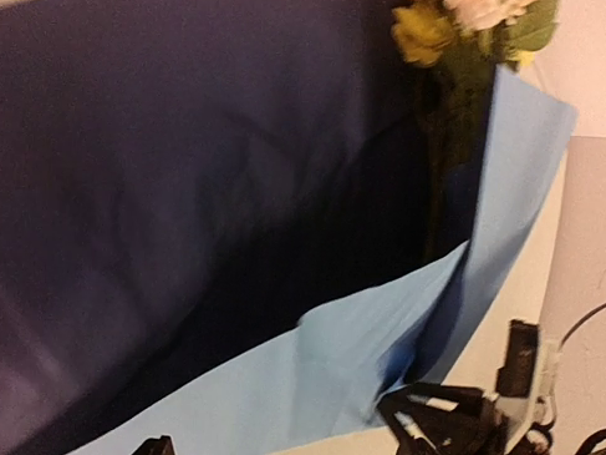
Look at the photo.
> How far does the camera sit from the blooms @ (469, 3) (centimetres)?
About 24.2 centimetres
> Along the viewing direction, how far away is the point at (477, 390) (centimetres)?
About 31.3 centimetres
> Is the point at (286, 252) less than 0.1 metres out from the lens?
No
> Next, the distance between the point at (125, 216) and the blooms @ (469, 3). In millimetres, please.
About 247 millimetres
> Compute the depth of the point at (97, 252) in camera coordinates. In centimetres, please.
About 16.7 centimetres
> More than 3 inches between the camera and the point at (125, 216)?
Yes
